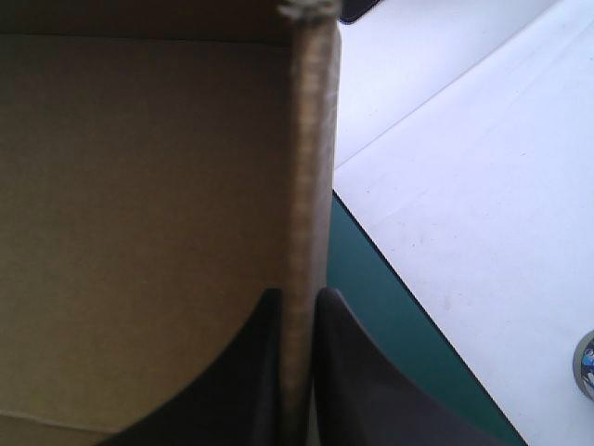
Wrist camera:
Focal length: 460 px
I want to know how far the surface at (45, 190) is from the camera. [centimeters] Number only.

18.4

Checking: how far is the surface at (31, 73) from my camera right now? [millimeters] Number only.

178

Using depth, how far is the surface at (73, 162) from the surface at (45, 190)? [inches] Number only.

0.7

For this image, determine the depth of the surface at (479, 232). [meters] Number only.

0.321

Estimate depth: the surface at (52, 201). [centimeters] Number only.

18.4

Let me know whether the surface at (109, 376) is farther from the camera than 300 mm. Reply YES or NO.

NO

